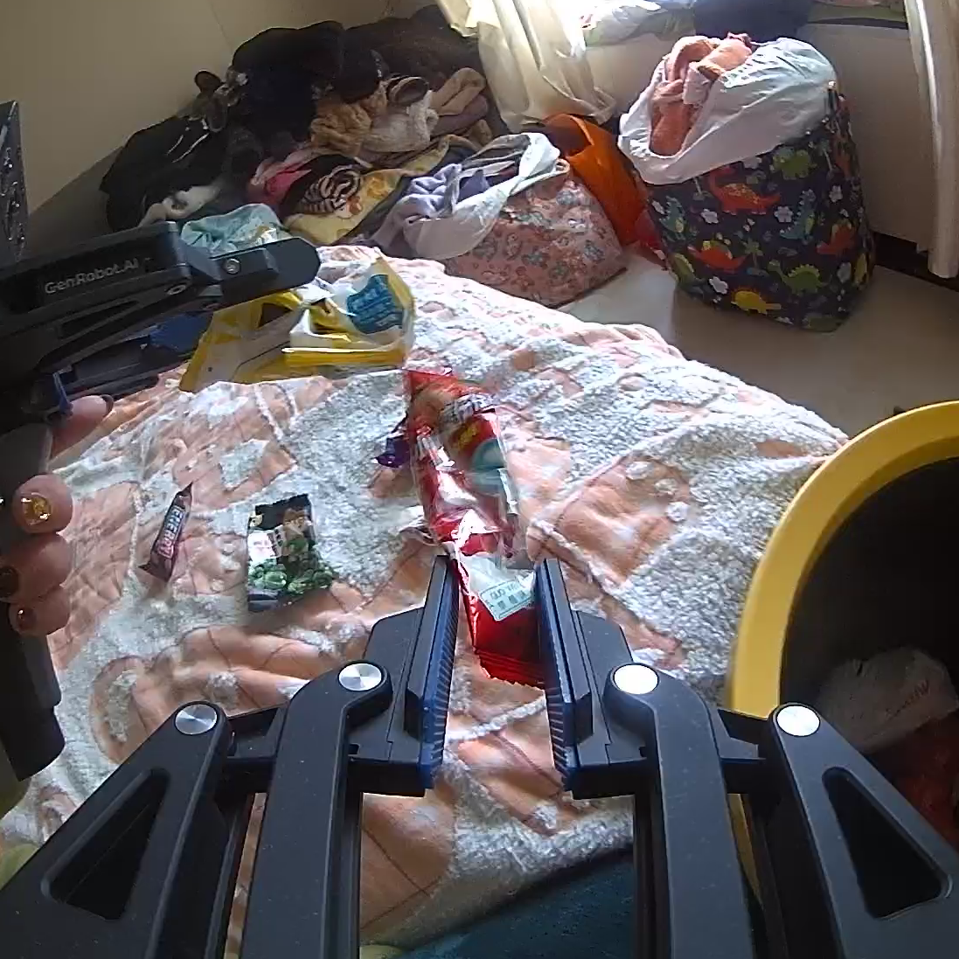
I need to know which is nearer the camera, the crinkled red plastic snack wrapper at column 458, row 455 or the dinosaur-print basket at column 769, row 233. Of the two, the crinkled red plastic snack wrapper at column 458, row 455 and the dinosaur-print basket at column 769, row 233, the one nearest the camera is the crinkled red plastic snack wrapper.
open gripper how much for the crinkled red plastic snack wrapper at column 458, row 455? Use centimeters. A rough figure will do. For the crinkled red plastic snack wrapper at column 458, row 455, the width is 2 centimeters.
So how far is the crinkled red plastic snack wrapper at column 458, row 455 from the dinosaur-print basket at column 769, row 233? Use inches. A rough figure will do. The 3D distance between the crinkled red plastic snack wrapper at column 458, row 455 and the dinosaur-print basket at column 769, row 233 comes to 40 inches.
